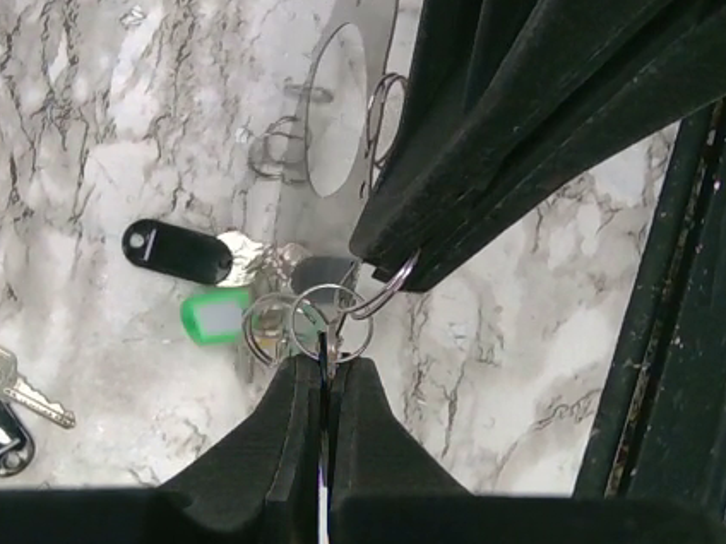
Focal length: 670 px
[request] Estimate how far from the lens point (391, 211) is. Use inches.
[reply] 5.1 in
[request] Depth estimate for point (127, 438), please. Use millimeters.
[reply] 296 mm
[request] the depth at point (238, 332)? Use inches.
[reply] 12.1 in
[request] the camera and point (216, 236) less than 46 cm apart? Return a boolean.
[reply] True
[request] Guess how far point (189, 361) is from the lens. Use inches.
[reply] 11.9 in
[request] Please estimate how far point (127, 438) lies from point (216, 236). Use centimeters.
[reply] 9.8 cm
